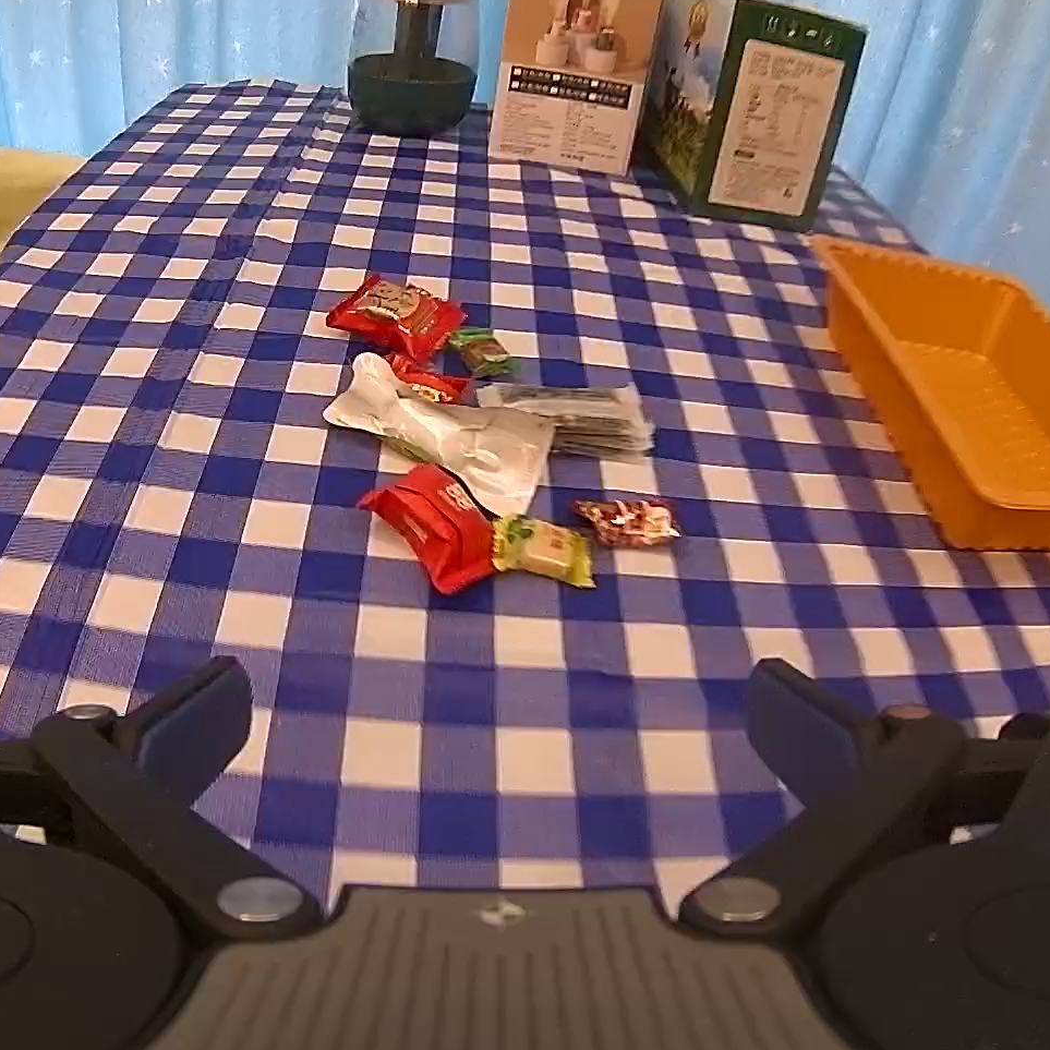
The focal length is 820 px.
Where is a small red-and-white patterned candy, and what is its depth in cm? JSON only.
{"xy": [628, 521], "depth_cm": 37.2}
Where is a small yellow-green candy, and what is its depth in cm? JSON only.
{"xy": [546, 548], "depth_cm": 35.3}
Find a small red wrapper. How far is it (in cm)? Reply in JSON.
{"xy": [430, 382], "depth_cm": 42.1}
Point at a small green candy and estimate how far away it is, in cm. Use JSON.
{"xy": [484, 349], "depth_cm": 46.0}
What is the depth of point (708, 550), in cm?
38.2
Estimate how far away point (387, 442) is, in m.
0.41
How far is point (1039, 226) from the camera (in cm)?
87.9
